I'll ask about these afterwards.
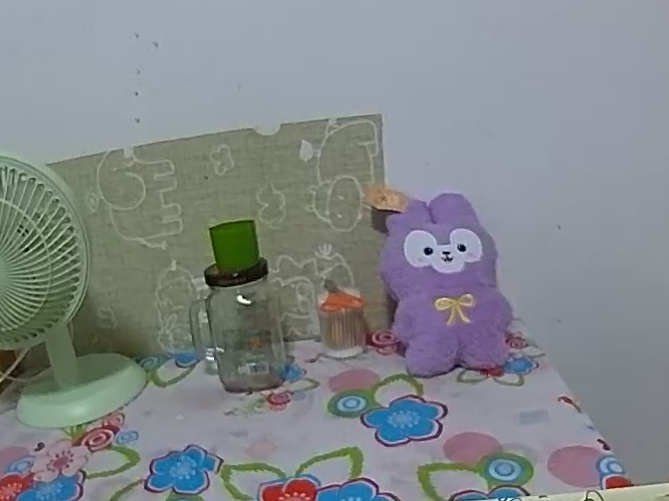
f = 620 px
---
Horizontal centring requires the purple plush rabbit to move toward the left.
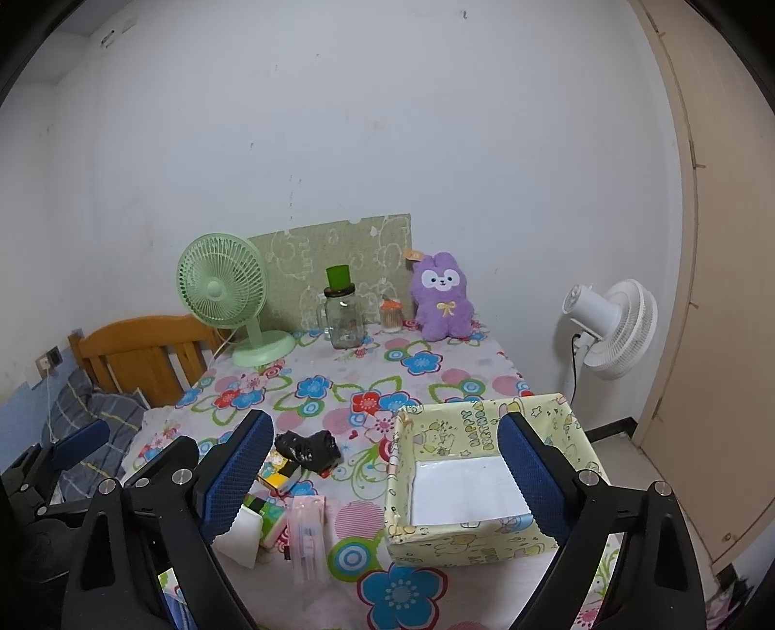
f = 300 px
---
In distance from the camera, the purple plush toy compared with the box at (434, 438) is farther.
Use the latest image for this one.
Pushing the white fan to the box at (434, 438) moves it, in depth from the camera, closer
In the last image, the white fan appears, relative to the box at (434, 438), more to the right.
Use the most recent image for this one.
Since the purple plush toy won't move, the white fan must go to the left in the image to meet it.
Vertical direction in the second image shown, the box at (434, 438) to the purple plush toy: up.
